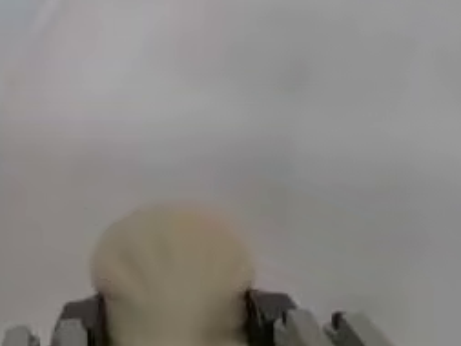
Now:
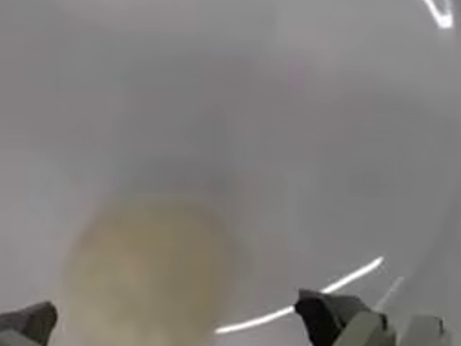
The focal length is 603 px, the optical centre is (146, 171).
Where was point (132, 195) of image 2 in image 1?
out of view
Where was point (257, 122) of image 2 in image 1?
[398, 260]
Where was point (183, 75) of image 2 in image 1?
[312, 221]
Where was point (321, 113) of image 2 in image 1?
out of view
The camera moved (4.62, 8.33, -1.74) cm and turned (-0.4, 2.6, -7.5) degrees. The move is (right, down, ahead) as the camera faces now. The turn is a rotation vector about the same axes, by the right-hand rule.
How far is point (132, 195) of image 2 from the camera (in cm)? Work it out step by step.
Match in image 1: out of view, so can't triangulate
Estimated depth: about 31.5 cm
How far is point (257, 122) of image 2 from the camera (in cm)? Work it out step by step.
Match in image 1: (398, 260)
Lens distortion: small
With the camera's turn undone = (398, 260) rotated by (0.4, -2.6, 7.5) degrees = (353, 284)
Disparity in y = 284 - 122 = 162 px
Pixels from centre = 284 - 171 = 113 px
Depth = (focal length * move down - pixels from centre * move ahead) / disparity = (603 * 8.33 - 113 * (-1.74)) / 162 = (5022.99 - (-196.62)) / 162 = 5219.61 / 162 = 32.2 cm
